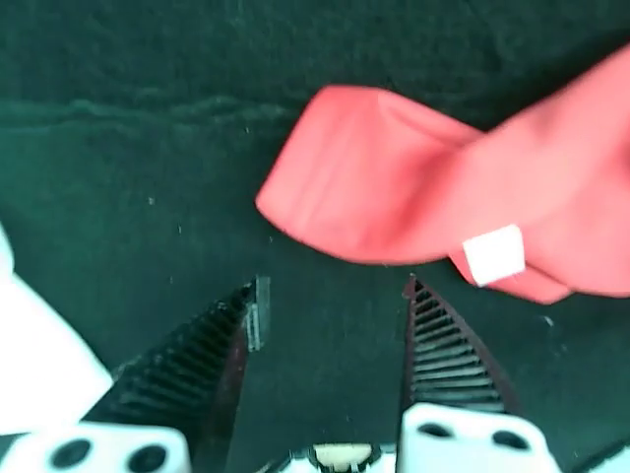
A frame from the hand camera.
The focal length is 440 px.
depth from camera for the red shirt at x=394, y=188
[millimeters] ~170 millimeters
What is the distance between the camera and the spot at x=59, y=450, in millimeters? ~70 millimeters
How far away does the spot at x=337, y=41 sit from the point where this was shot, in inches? ~6.4 inches
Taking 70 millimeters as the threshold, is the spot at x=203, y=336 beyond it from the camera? yes
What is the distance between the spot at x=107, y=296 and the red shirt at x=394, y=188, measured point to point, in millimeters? ~135 millimeters
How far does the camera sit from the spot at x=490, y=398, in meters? ~0.085 meters
